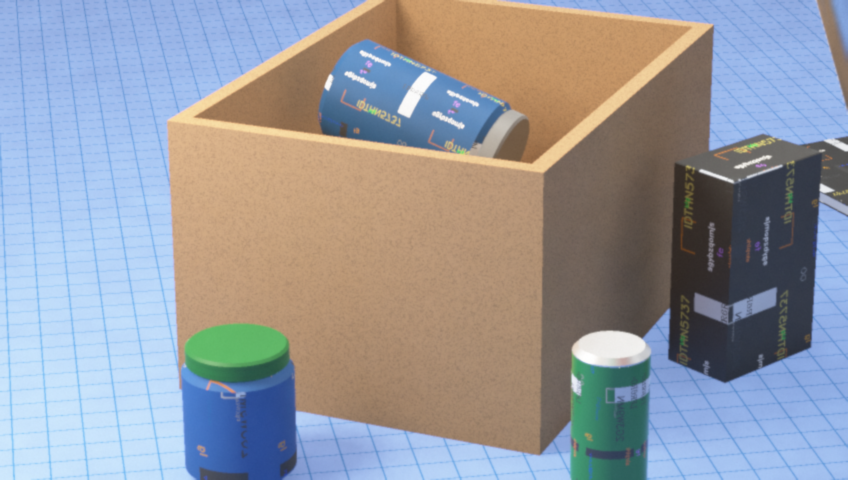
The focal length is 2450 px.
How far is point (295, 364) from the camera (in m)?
1.855
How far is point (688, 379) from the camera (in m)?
1.919
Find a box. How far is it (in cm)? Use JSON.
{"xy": [743, 256], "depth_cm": 188.3}
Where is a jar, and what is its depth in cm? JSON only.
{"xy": [239, 404], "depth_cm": 171.4}
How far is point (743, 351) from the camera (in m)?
1.915
